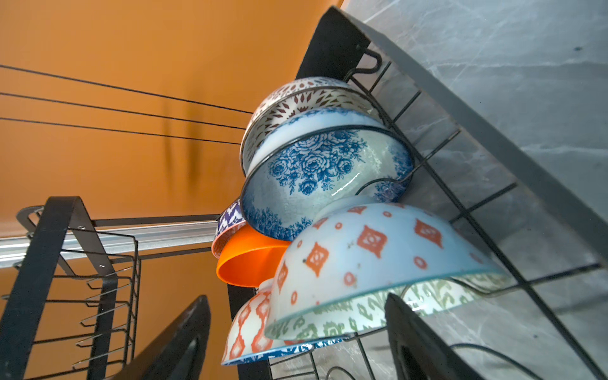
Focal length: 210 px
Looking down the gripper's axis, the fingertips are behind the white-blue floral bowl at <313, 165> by 0.115 metres.
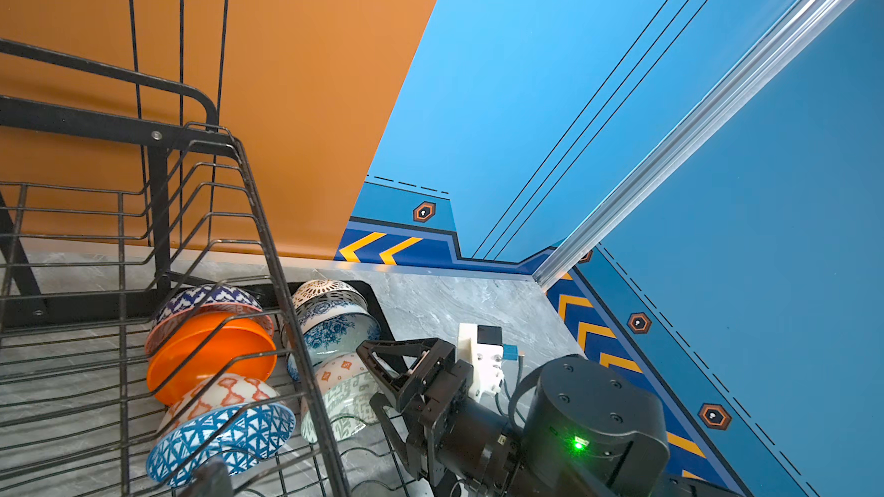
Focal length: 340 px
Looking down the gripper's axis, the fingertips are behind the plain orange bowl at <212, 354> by 0.187 metres.
